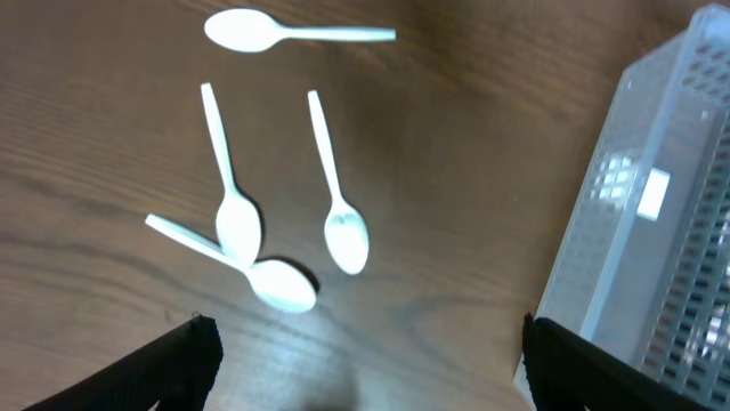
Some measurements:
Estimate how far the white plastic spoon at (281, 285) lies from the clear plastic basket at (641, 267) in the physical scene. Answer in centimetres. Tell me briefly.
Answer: Approximately 34 centimeters.
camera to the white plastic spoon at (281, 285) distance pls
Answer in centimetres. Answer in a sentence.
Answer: I'd estimate 33 centimeters.
